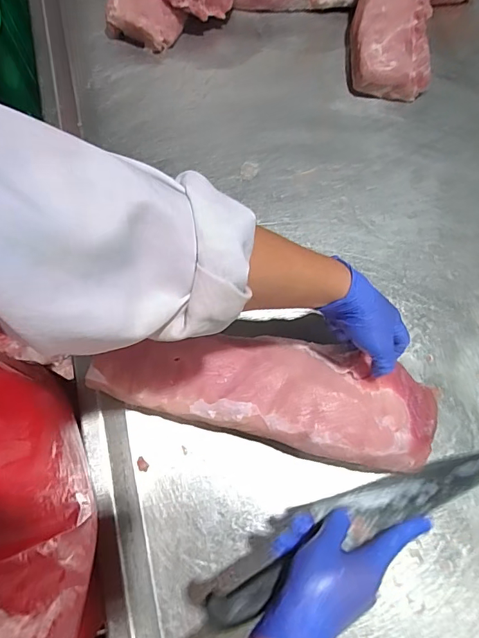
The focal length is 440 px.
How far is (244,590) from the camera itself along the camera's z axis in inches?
15.26

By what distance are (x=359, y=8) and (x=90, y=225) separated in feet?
2.404

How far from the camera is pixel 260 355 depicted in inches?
20.34

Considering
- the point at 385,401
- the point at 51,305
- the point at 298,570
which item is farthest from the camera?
the point at 385,401

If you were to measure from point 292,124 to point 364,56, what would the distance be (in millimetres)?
159

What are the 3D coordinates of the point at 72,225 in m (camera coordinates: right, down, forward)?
(-0.093, -0.052, 0.238)

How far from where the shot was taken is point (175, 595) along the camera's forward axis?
490 millimetres

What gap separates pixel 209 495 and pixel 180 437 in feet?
0.246

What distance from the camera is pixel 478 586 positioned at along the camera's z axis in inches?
20.18

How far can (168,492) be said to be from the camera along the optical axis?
520mm

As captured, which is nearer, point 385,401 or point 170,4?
point 385,401

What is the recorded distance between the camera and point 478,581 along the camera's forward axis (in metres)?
0.514

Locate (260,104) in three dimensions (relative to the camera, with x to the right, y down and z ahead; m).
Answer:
(0.033, -0.361, 0.717)

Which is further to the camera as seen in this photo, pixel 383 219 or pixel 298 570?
pixel 383 219

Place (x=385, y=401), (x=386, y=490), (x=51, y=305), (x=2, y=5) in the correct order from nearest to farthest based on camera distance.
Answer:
(x=51, y=305) < (x=386, y=490) < (x=385, y=401) < (x=2, y=5)

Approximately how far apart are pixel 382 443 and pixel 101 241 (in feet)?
1.203

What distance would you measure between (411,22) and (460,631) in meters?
0.855

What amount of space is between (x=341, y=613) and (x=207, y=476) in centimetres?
21.3

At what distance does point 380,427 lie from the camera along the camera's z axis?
478 mm

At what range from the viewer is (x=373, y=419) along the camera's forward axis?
1.569 ft

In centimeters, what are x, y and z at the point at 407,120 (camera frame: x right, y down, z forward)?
(27.7, -32.9, 71.1)

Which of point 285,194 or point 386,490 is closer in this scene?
point 386,490

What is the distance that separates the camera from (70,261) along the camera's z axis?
0.243 m
